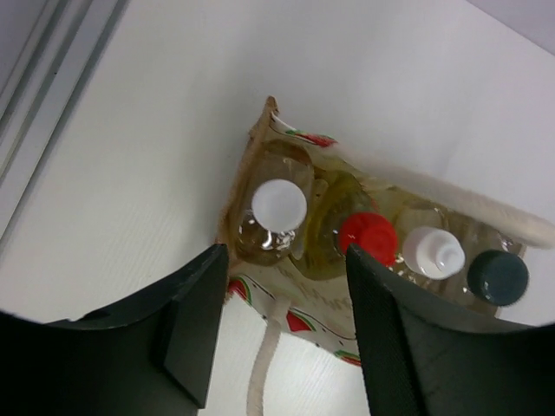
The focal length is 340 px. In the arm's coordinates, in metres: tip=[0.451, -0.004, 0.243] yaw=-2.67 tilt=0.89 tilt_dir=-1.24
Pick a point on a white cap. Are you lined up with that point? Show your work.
White cap: at (278, 203)
Where the gripper would land if it went straight down: (267, 239)
Error right in the image ≈ 0.003 m
Error up in the image ≈ 0.022 m
Image right, in the arm's axes = (cos(yaw), sin(yaw)) = (cos(-2.67), sin(-2.67)) = (-0.891, -0.454)
Image up, in the arm's axes = (-sin(yaw), cos(yaw)) = (0.454, -0.891)
Move = error right × image right + error up × image up = 0.003 × (-0.891, -0.454) + 0.022 × (0.454, -0.891) = (0.007, -0.021) m
Target = tip + move = (0.451, -0.004) + (0.007, -0.021) = (0.458, -0.025) m
Length of the move = √(0.007² + (-0.021)²) = 0.022 m
Lined up (within 0.02 m)? 0.022 ≥ 0.02, so no
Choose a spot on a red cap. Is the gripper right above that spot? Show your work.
Red cap: at (368, 230)
Where the gripper would land if it went straight down: (267, 239)
Error right in the image ≈ 0.048 m
Error up in the image ≈ 0.008 m
Image right, in the arm's axes = (cos(yaw), sin(yaw)) = (cos(-2.67), sin(-2.67)) = (-0.891, -0.454)
Image up, in the arm's axes = (-sin(yaw), cos(yaw)) = (0.454, -0.891)
Move = error right × image right + error up × image up = 0.048 × (-0.891, -0.454) + 0.008 × (0.454, -0.891) = (-0.039, -0.029) m
Target = tip + move = (0.451, -0.004) + (-0.039, -0.029) = (0.412, -0.033) m
Length of the move = √((-0.039)² + (-0.029)²) = 0.049 m
Lined up (within 0.02 m)? 0.049 ≥ 0.02, so no
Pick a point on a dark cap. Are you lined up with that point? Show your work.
Dark cap: at (498, 273)
Where the gripper would land if it went straight down: (267, 239)
Error right in the image ≈ 0.145 m
Error up in the image ≈ -0.022 m
Image right, in the arm's axes = (cos(yaw), sin(yaw)) = (cos(-2.67), sin(-2.67)) = (-0.891, -0.454)
Image up, in the arm's axes = (-sin(yaw), cos(yaw)) = (0.454, -0.891)
Move = error right × image right + error up × image up = 0.145 × (-0.891, -0.454) + (-0.022) × (0.454, -0.891) = (-0.139, -0.046) m
Target = tip + move = (0.451, -0.004) + (-0.139, -0.046) = (0.312, -0.050) m
Length of the move = √((-0.139)² + (-0.046)²) = 0.146 m
Lined up (within 0.02 m)? 0.146 ≥ 0.02, so no
